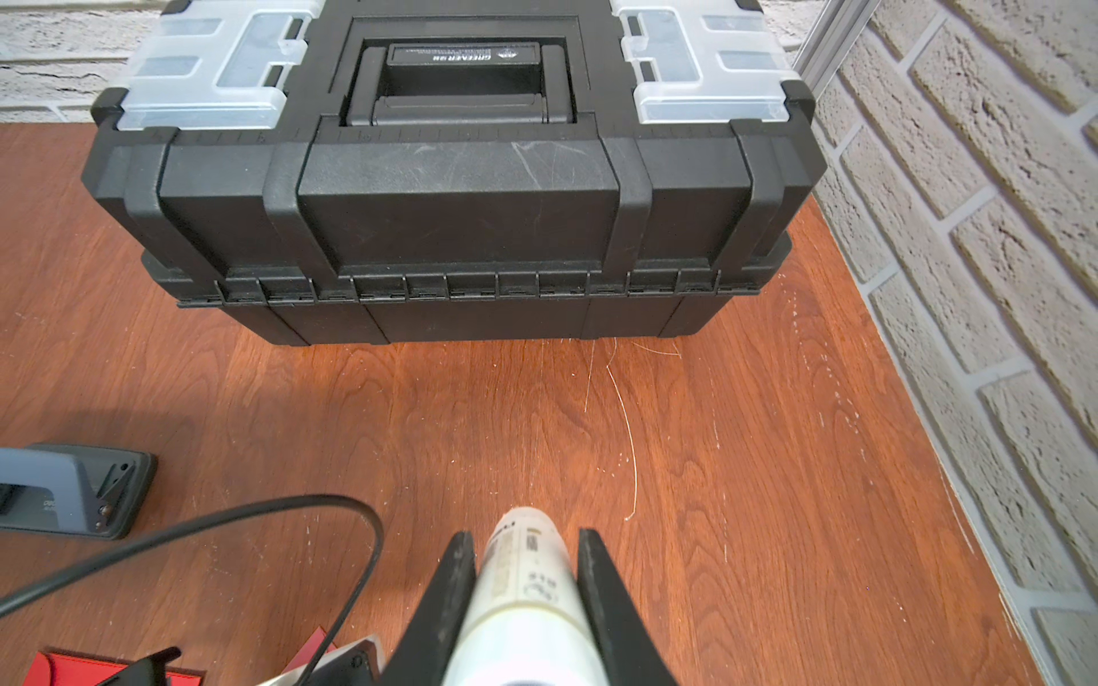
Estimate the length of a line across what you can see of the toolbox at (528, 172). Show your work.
Real size ≈ 38.4 cm
Edge pixels: (83, 172), (822, 172)
Apparent size = 822 - 83 = 739 px
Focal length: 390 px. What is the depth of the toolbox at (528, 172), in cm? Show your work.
Depth = focal length · real size / apparent size = 390 · 38.4 / 739 = 20.3 cm
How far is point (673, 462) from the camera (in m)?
0.299
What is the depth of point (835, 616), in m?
0.258
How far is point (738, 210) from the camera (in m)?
0.210
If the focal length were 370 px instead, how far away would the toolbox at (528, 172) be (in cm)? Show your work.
Depth = focal length · real size / apparent size = 370 · 38.4 / 739 = 19.2 cm
